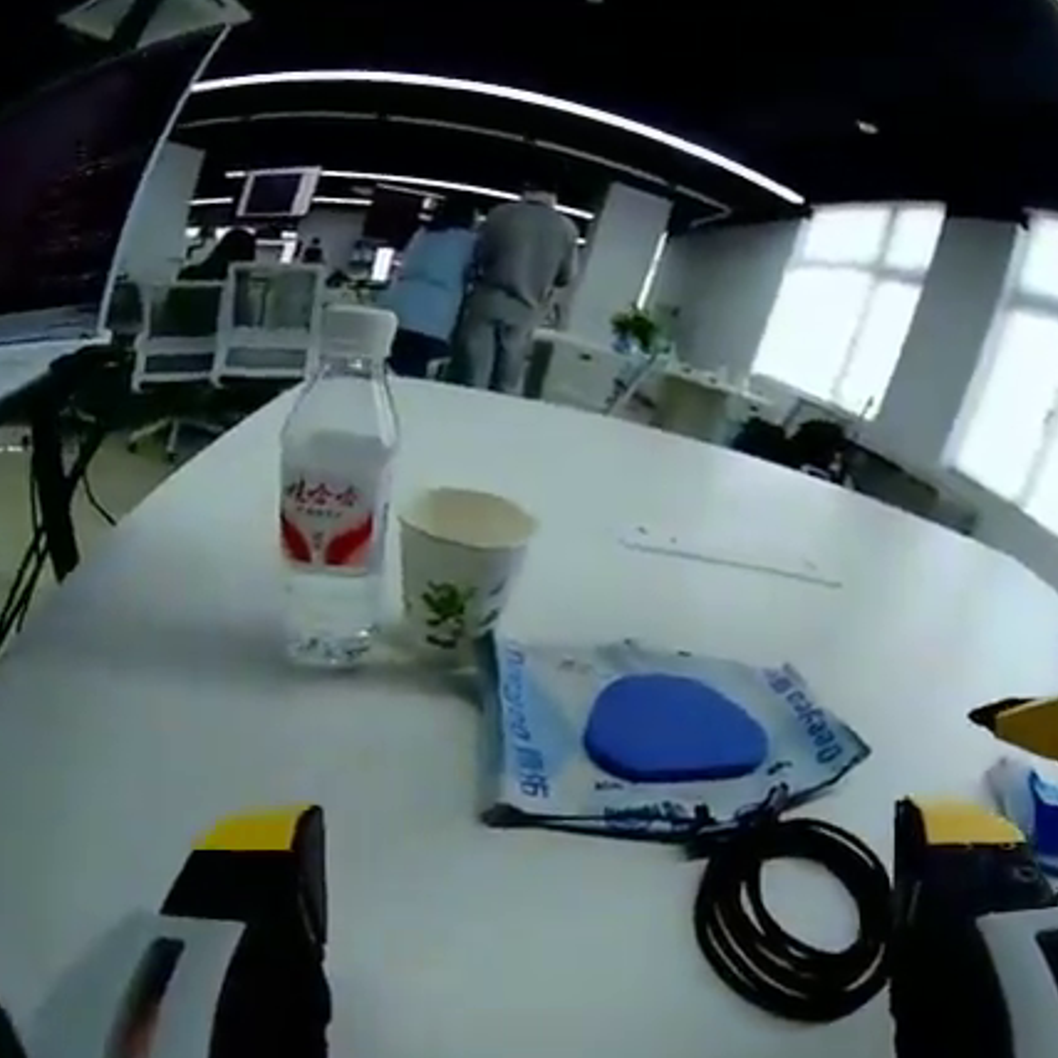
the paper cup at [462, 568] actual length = 3.7 inches
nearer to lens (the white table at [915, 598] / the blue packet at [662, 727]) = the blue packet
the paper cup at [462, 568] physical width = 2.3 inches
